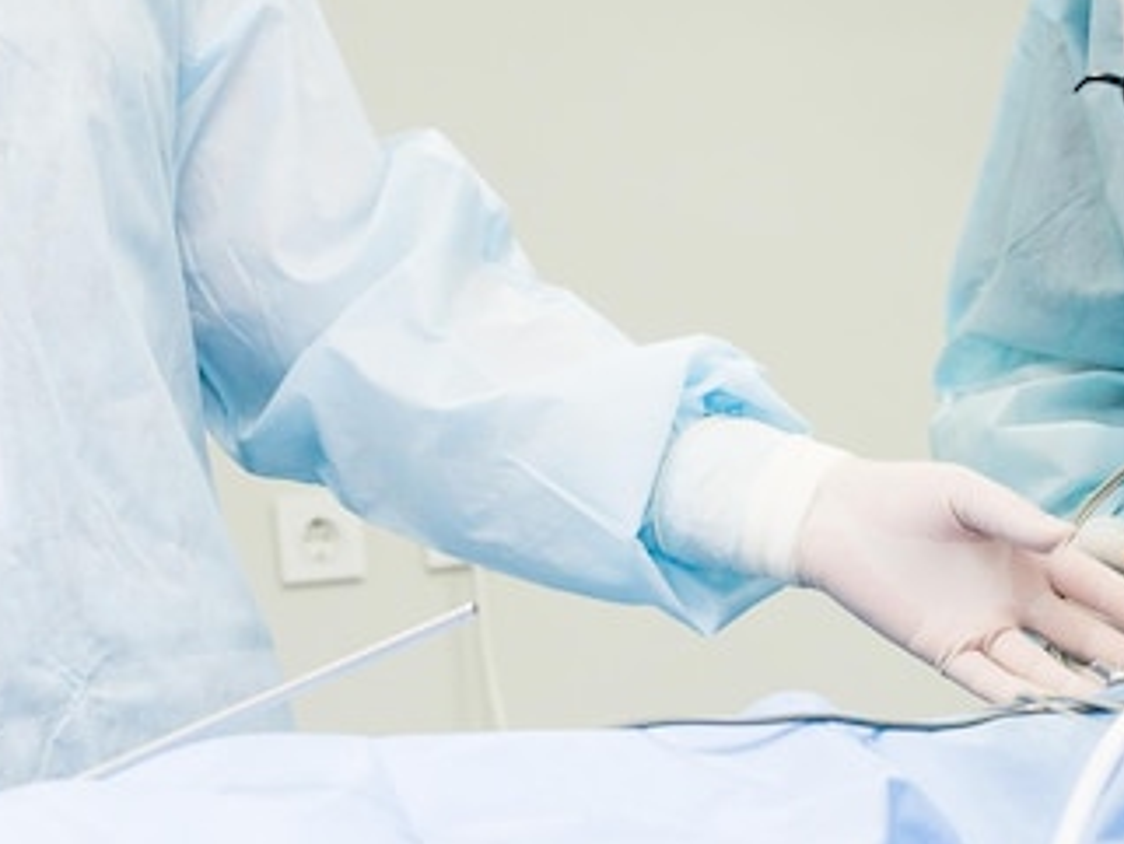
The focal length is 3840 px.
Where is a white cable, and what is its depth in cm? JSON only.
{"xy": [488, 653], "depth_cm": 279.0}
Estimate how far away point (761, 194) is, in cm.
288.7
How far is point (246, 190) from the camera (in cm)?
177.0
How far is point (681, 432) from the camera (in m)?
1.64
